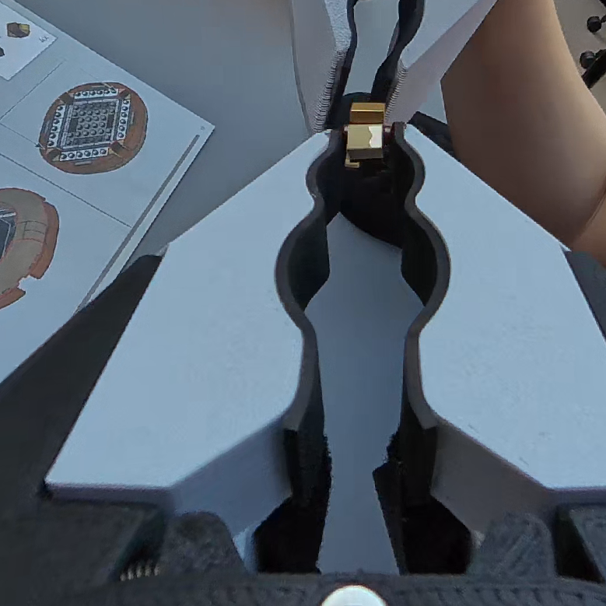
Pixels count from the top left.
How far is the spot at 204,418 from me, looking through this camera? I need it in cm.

about 7.7 cm

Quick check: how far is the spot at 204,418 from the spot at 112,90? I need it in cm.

about 33.8 cm

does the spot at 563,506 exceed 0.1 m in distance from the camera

nope

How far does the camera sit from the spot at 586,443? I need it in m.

about 0.069 m

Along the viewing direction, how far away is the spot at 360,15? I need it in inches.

about 20.5 in

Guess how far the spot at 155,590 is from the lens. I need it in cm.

about 6.0 cm

